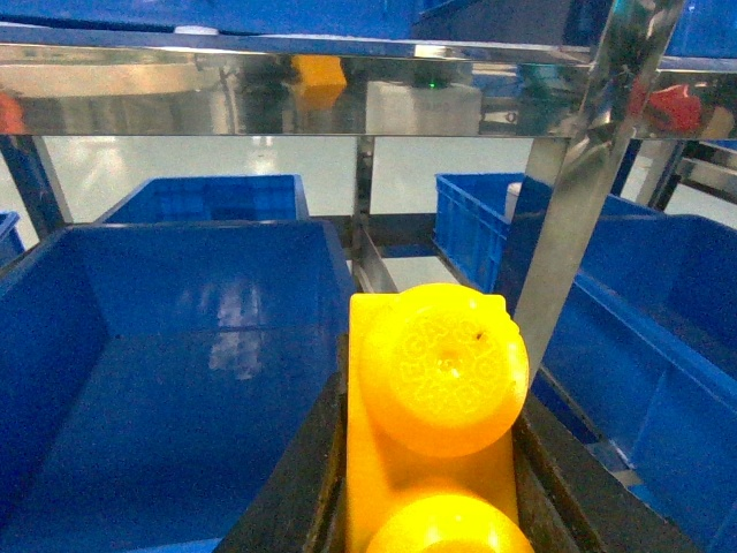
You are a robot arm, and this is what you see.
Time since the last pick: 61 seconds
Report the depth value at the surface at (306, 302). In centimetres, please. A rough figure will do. ~71 cm
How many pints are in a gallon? 8 pints
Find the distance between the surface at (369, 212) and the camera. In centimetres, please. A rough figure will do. ~109 cm
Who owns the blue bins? Can't tell from the photo.
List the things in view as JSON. ["yellow block", "black gripper fingers", "blue bins", "shiny metal frame"]
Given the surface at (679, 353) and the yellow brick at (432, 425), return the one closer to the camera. The yellow brick at (432, 425)
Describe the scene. A black gripper holds a yellow block with rounded studs in the foreground. Behind it are several blue bins on a rack with a shiny metal frame. The metal bars reflect blurry, colourful shapes.
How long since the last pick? It has been 61 seconds since the last pick.
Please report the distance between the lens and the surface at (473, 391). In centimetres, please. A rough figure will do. ~7 cm
